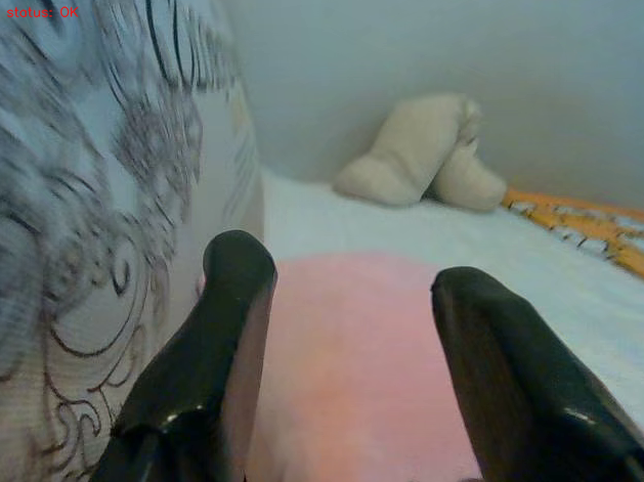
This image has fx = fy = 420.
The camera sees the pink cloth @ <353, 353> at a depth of 233mm.
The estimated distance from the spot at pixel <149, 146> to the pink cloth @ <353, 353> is 149mm.
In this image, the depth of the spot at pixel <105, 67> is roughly 159mm.
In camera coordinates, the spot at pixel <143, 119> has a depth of 196mm.
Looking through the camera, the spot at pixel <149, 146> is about 200mm away.
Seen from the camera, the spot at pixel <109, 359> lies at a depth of 141mm.
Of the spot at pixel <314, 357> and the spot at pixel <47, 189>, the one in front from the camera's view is the spot at pixel <47, 189>.
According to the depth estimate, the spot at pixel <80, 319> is 124mm from the camera.
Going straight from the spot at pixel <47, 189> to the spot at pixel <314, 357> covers 161mm.
